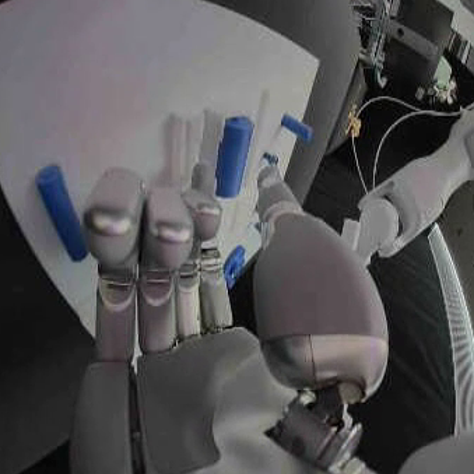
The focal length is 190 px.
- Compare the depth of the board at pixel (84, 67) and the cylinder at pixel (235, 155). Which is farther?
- The cylinder, I'd say.
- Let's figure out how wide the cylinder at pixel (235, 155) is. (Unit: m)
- 0.024 meters or so.
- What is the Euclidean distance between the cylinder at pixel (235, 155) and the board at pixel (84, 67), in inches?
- They're about 4.6 inches apart.
